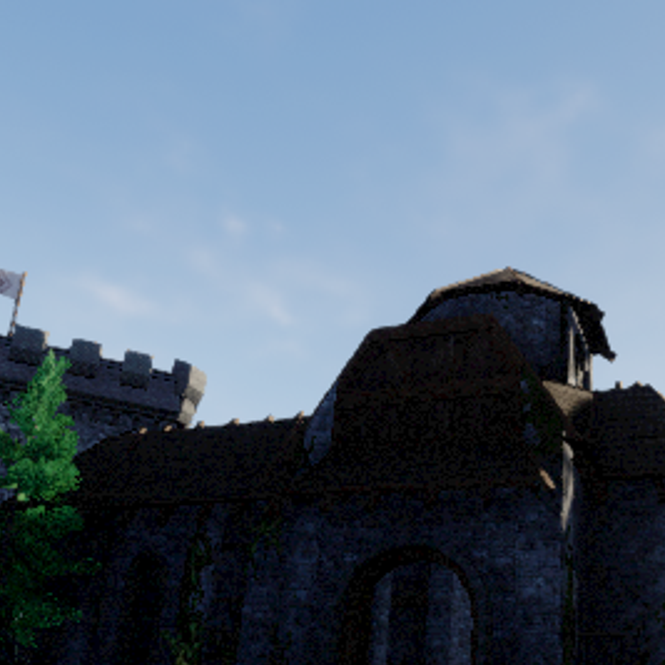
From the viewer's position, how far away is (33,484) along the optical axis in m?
22.1

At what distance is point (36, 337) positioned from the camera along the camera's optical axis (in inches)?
1721

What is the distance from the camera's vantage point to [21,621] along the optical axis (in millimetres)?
20463

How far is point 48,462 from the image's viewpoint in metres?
22.0

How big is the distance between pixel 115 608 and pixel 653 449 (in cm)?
1552

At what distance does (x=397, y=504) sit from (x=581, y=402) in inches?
251

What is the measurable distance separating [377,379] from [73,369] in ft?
93.8

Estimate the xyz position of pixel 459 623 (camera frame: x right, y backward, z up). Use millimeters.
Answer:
(4118, -24568, -9616)

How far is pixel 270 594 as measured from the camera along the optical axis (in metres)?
20.5

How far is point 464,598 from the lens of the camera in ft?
82.8

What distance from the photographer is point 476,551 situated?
608 inches

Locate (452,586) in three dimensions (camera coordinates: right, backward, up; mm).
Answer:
(3717, -23718, -8023)

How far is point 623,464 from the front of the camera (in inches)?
689

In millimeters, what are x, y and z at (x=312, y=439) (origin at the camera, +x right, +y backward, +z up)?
(-386, -18635, -2614)

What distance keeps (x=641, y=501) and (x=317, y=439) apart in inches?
301

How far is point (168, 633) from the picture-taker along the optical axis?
69.9 ft

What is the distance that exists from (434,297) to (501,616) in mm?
10243

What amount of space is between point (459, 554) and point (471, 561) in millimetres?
300
